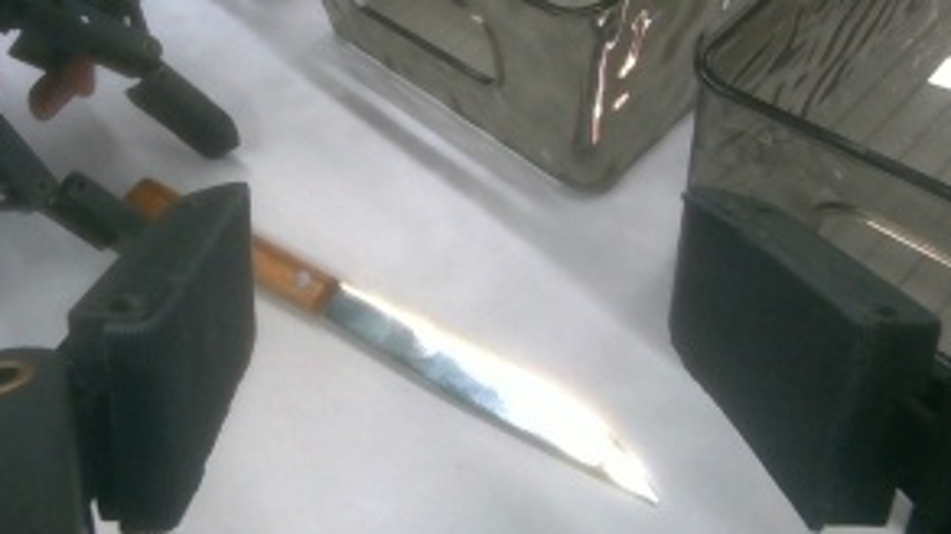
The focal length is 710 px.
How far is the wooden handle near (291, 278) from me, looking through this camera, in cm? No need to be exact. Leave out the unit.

23

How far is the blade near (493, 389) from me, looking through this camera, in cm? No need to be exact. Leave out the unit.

20

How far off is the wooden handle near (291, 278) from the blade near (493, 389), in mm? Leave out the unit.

75

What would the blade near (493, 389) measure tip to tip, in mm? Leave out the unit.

103

